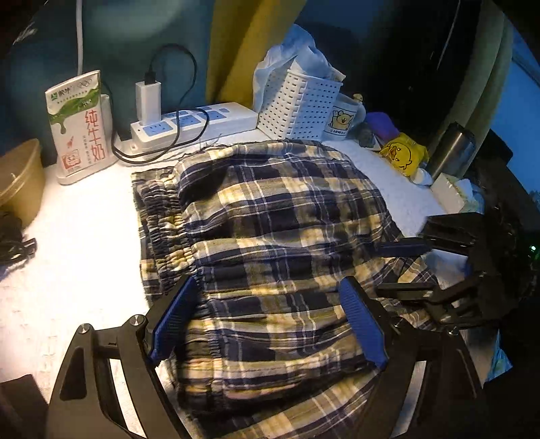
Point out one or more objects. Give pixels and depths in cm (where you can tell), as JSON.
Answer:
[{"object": "yellow duck toy", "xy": [403, 157], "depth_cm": 32.8}, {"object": "gathered elastic waistband", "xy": [165, 223], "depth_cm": 12.2}, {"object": "white perforated basket", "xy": [300, 105], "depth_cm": 25.0}, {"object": "tan container", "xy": [20, 179]}, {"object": "white power strip", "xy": [196, 122], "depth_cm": 24.3}, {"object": "mug", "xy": [344, 122], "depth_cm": 32.8}]

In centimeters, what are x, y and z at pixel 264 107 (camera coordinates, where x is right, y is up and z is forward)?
(-0.7, 17.8, 28.7)

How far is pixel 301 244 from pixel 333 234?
3.2 centimetres

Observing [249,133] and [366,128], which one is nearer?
[249,133]

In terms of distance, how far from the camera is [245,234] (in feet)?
0.430

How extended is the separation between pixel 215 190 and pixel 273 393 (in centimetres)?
13.1

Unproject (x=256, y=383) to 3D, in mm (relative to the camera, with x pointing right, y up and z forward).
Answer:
(-7, -86, 87)

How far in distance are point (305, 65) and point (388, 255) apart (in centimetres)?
24.2

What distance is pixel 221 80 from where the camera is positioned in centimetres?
26.9

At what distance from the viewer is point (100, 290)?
0.111 meters

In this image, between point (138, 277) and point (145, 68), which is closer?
point (138, 277)

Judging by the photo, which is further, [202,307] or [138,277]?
[138,277]

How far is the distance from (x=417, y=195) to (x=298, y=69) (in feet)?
0.976

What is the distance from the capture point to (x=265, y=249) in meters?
0.129

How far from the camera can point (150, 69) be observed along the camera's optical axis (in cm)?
17.5

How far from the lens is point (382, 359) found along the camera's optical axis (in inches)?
2.18

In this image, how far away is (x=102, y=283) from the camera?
0.377 feet

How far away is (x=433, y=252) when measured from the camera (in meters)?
0.226
